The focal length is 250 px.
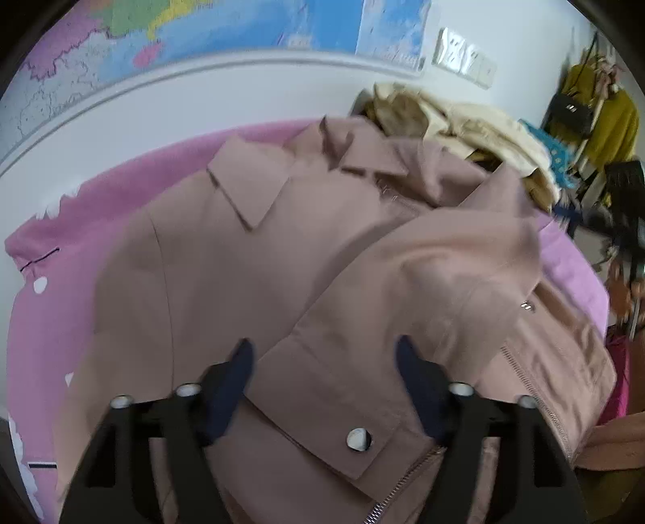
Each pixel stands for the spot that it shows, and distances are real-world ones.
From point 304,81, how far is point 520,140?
1.149 feet

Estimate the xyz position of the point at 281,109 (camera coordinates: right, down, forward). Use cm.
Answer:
(-5.8, -21.0, 26.2)

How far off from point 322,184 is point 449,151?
0.16 meters

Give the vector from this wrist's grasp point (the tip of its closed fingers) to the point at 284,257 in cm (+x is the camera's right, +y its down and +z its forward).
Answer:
(-2.8, -4.6, 3.4)

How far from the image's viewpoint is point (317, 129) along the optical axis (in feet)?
0.90

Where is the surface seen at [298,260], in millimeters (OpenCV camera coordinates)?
(-19, -9, 166)

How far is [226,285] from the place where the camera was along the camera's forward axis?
0.14 m

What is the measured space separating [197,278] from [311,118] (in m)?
0.27

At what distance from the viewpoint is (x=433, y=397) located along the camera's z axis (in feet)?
0.22

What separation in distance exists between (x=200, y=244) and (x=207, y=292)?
3.7cm

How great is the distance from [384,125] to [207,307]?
0.31 meters

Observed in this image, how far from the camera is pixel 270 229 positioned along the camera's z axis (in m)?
0.17

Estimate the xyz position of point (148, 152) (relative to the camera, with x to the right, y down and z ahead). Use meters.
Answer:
(-0.203, -0.137, 0.201)

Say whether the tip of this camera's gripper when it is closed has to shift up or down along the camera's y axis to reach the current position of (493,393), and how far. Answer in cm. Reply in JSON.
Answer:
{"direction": "down", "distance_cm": 3.9}

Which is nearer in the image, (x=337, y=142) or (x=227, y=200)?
(x=227, y=200)

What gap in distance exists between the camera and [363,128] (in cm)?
25.1

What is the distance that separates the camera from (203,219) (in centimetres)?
16.0

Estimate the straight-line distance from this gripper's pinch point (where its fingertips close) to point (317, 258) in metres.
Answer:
0.06

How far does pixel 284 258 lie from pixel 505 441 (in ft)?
0.51

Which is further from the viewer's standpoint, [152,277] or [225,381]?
[152,277]

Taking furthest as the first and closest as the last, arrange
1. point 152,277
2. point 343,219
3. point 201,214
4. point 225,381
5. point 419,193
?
point 419,193 → point 343,219 → point 201,214 → point 152,277 → point 225,381

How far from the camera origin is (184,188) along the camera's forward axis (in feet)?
0.54

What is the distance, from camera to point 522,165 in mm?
267

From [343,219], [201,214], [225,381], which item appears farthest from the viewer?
[343,219]

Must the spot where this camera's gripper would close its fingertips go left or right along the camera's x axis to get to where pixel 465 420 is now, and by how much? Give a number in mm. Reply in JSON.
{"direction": "right", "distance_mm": 39}

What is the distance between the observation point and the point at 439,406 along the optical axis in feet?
0.21

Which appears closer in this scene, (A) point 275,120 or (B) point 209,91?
(B) point 209,91
